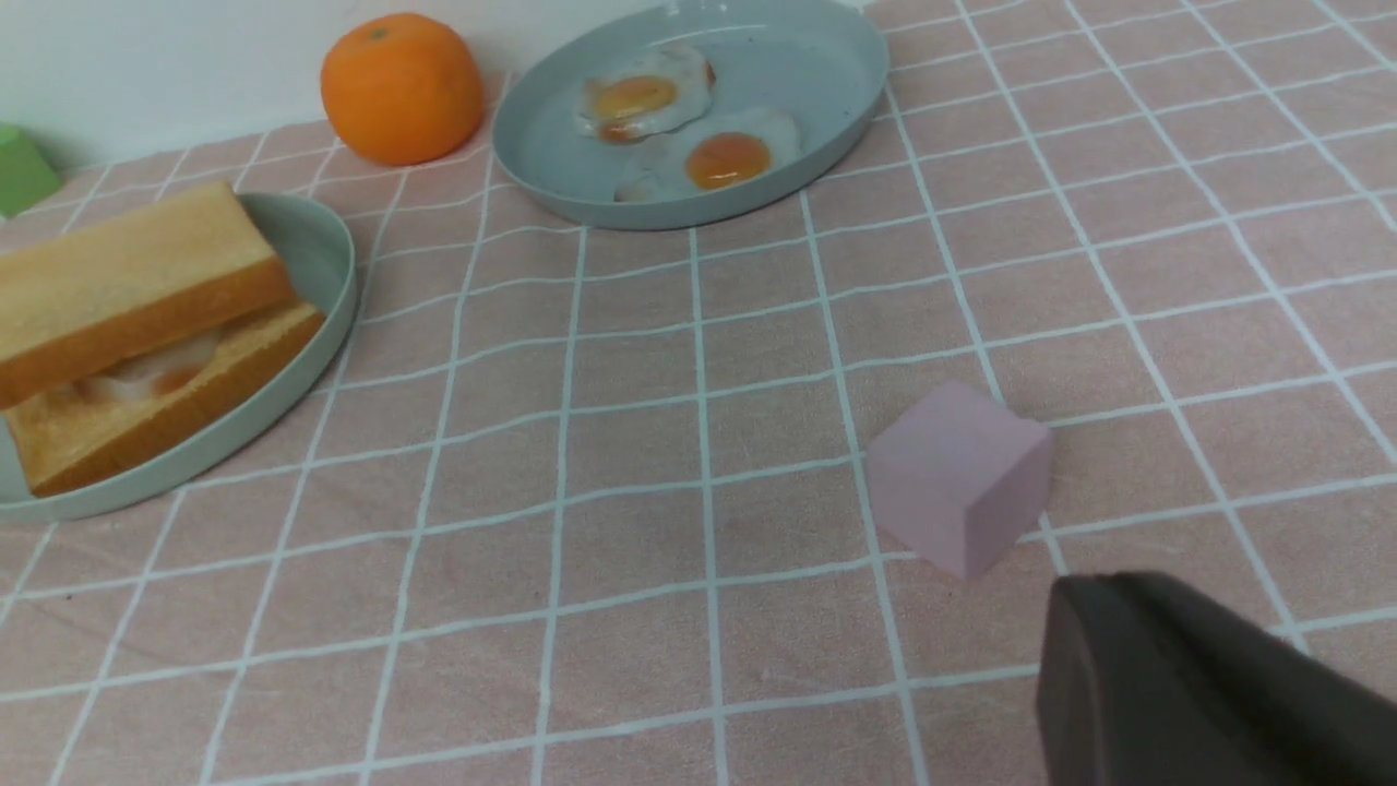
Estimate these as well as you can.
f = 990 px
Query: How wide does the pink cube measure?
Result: 0.050 metres
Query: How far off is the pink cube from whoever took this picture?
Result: 0.255 metres
